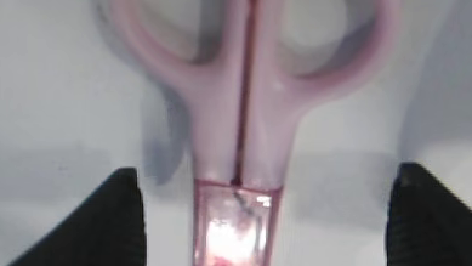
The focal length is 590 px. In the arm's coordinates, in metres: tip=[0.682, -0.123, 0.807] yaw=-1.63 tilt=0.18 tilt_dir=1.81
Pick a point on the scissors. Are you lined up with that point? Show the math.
Scissors: at (240, 111)
Spot straight below the gripper: (262, 183)
Offset right in the picture ≈ -0.003 m
Offset up in the picture ≈ 0.019 m
Picture right, in the arm's axes = (cos(yaw), sin(yaw)) = (cos(-1.63), sin(-1.63)) = (-0.059, -0.998)
Picture up, in the arm's axes = (-sin(yaw), cos(yaw)) = (0.998, -0.059)
Move = offset right × picture right + offset up × picture up = -0.003 × (-0.059, -0.998) + 0.019 × (0.998, -0.059) = (0.019, 0.002) m
Target = tip + move = (0.682, -0.123) + (0.019, 0.002) = (0.701, -0.121) m
Distance to move = √(0.019² + 0.002²) = 0.019 m
Lined up (within 0.02 m)? 0.019 < 0.02, so yes
